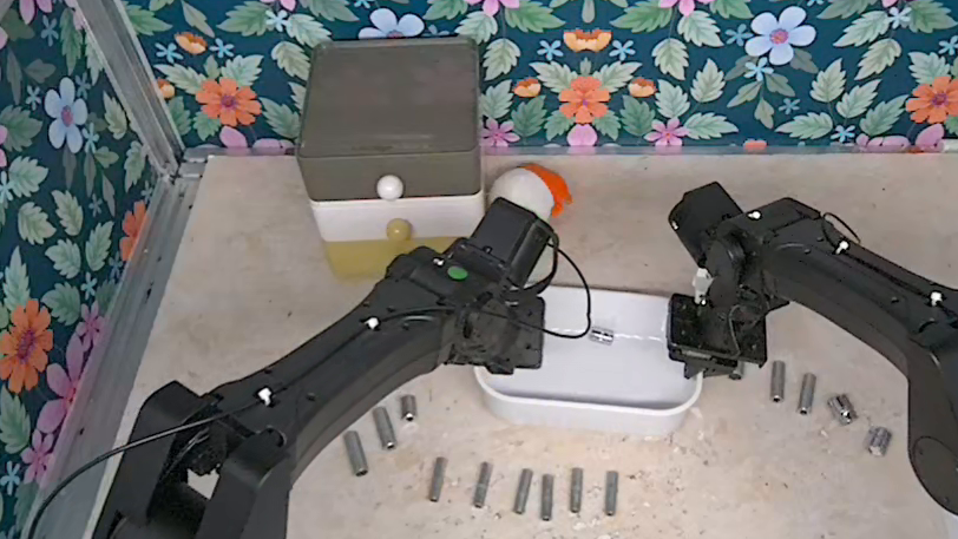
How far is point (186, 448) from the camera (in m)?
0.50
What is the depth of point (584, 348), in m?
1.03
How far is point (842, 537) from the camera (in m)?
0.89
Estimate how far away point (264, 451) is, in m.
0.47
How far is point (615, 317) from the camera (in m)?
1.02
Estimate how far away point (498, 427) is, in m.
0.96
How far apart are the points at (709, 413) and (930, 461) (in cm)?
41.0
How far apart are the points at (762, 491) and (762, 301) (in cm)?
24.6
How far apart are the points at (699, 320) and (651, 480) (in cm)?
19.2
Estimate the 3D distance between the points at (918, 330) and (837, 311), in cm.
9.0
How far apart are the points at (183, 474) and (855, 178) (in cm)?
99.1
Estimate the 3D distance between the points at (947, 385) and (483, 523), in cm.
51.8
